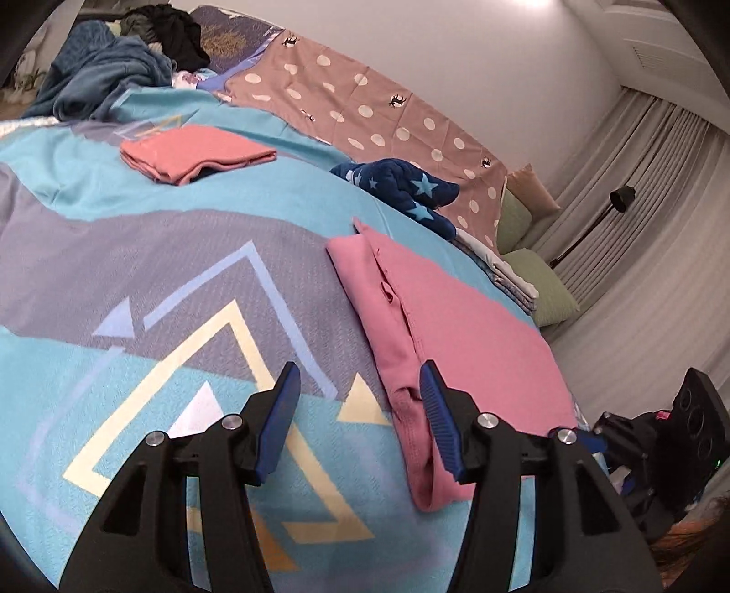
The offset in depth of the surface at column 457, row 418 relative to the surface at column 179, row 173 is -188 mm.
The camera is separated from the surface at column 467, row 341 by 258 mm.
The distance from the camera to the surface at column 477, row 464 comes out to 62 mm.
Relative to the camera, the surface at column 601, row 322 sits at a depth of 1067 mm.
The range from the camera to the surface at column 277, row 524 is 83 mm.
